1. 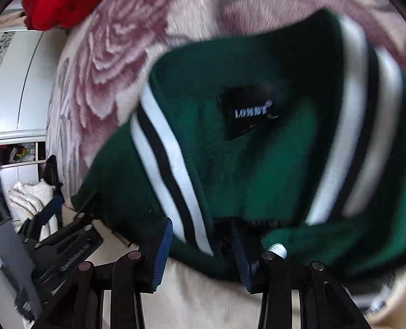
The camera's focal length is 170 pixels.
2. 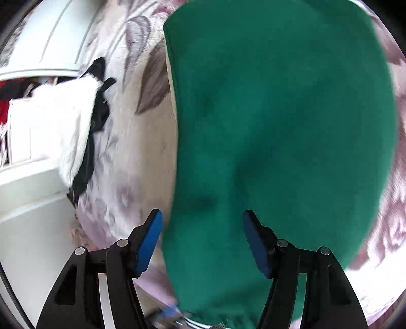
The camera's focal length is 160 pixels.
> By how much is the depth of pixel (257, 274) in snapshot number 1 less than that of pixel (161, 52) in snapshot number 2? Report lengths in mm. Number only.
175
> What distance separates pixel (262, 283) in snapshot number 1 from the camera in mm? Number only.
56
